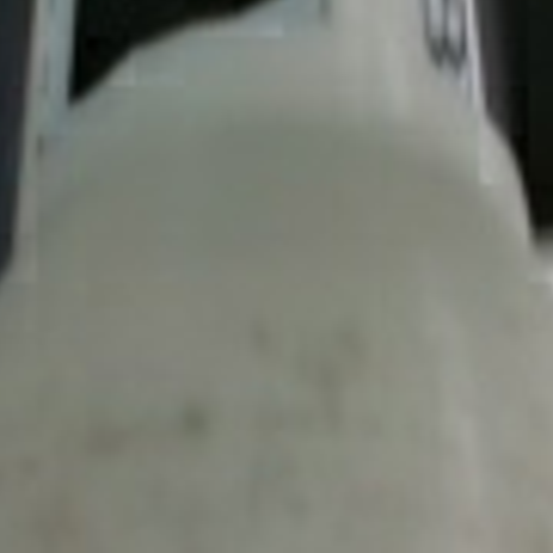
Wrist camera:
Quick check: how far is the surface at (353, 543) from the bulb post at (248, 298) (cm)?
1.2 cm
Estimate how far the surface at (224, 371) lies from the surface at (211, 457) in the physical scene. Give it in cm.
0.4 cm
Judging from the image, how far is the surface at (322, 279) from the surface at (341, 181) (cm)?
0.6 cm
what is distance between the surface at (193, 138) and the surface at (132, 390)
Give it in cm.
1.4 cm
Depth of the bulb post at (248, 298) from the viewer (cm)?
6.9 cm
